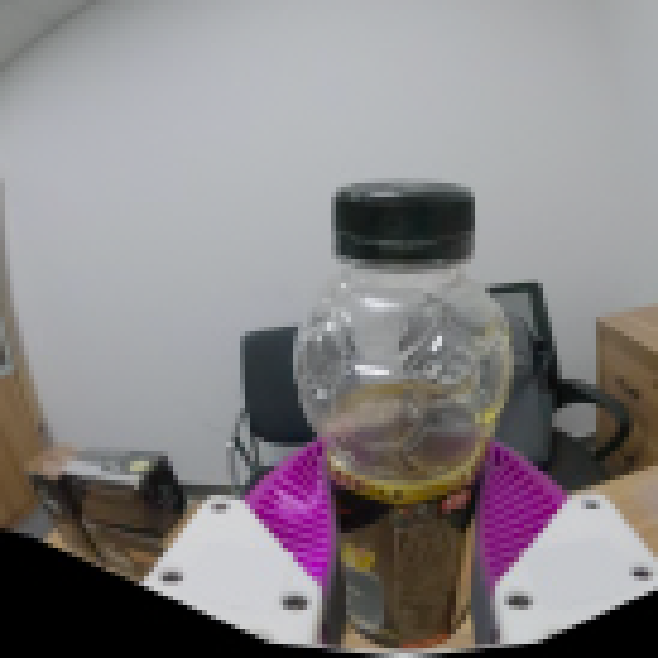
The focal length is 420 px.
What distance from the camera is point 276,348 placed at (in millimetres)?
1398

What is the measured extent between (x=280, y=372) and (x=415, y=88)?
3.697 feet

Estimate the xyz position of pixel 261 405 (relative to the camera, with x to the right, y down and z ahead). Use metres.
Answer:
(-0.237, 0.265, 1.422)

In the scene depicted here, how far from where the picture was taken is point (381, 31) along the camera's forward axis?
130.6 centimetres

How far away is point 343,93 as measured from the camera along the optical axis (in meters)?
1.391

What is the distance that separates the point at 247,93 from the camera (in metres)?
1.446

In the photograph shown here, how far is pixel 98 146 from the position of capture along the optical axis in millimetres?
1598

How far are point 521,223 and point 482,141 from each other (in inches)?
13.41

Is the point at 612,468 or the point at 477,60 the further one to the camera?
the point at 477,60

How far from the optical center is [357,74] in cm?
136.5

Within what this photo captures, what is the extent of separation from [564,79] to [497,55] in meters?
0.292

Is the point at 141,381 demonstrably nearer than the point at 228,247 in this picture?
No

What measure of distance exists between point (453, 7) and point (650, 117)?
898mm

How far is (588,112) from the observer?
1246 millimetres

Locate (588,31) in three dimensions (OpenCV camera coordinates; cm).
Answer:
(102.5, -122.1, 114.8)

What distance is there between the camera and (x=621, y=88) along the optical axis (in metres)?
1.184

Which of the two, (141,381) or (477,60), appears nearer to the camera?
(477,60)

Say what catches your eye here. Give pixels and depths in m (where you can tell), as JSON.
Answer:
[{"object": "clear bottle", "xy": [401, 391]}, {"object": "dark chair", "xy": [271, 381], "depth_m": 1.408}]
